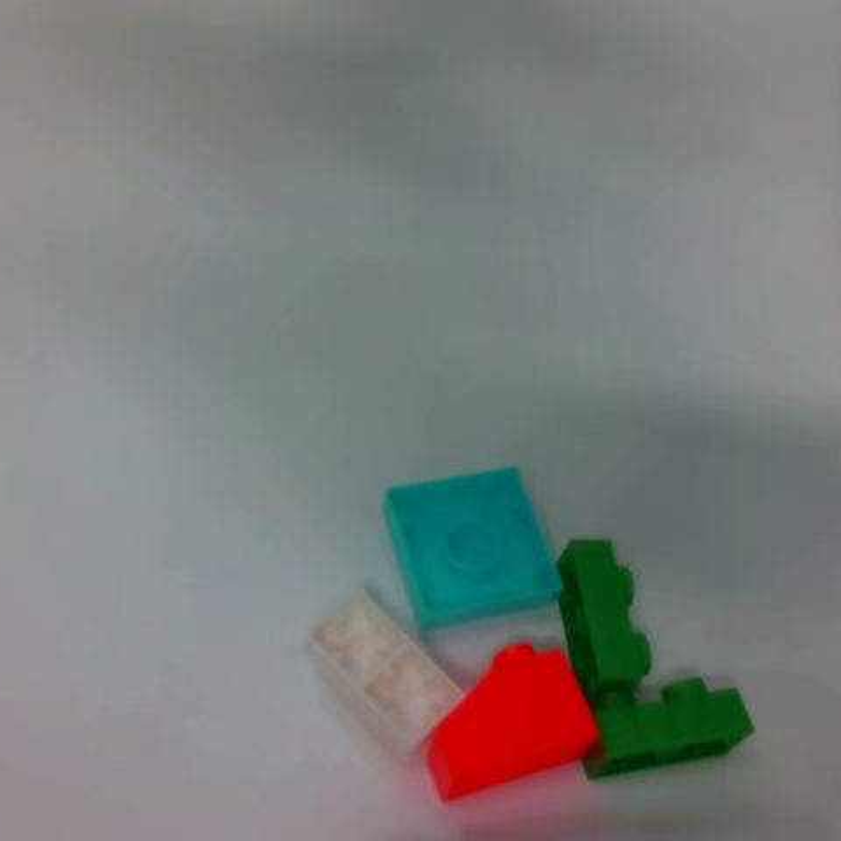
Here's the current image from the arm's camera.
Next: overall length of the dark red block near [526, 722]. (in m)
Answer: 0.031 meters
